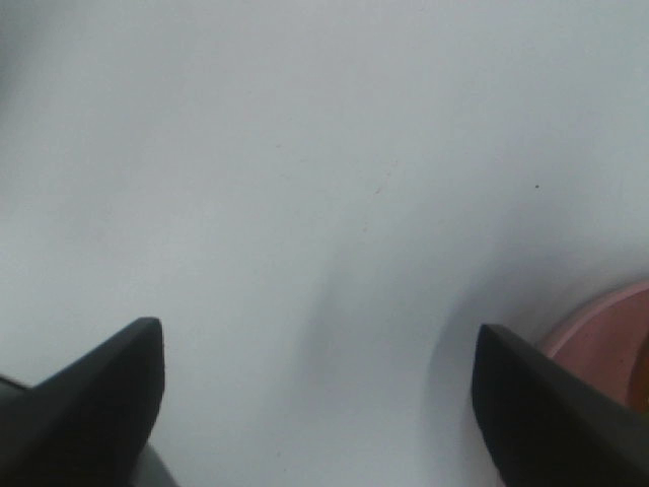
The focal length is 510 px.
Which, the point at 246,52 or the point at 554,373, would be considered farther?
the point at 246,52

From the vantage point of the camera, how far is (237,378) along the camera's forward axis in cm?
25.5

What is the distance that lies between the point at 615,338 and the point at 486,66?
6.05 inches

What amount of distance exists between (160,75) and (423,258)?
16.9cm

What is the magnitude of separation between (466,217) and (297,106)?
0.107m

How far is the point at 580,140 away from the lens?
0.898ft

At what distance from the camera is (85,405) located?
0.080m

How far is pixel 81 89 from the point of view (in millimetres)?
275

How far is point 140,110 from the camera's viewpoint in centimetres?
27.0

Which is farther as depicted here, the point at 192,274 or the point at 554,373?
the point at 192,274

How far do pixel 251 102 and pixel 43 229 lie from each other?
128 mm

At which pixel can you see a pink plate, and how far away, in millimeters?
[608, 345], 249 millimeters

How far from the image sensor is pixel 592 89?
0.911 feet

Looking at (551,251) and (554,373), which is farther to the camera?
(551,251)

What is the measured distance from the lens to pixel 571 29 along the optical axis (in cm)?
28.2

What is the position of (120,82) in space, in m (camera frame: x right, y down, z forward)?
(-0.109, -0.076, 0.272)

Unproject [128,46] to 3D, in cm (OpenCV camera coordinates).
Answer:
(-10.5, -9.6, 27.3)

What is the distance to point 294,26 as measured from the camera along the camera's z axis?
0.275 metres
